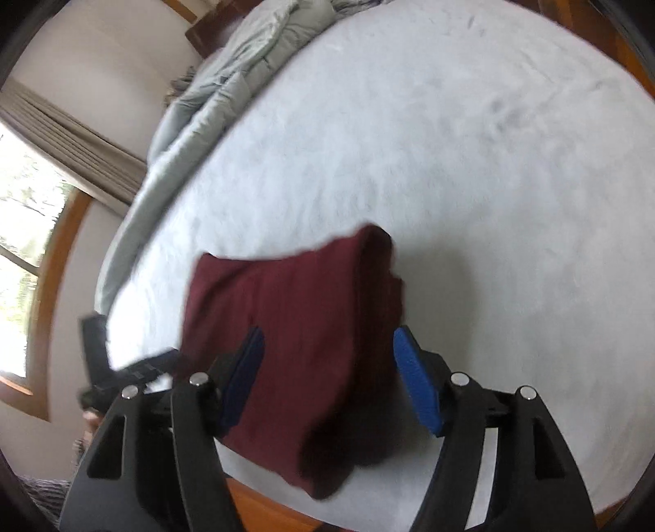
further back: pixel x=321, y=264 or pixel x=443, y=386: pixel x=321, y=264
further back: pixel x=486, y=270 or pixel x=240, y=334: pixel x=240, y=334
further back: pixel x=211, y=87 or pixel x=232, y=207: pixel x=211, y=87
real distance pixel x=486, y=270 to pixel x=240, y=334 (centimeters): 23.4
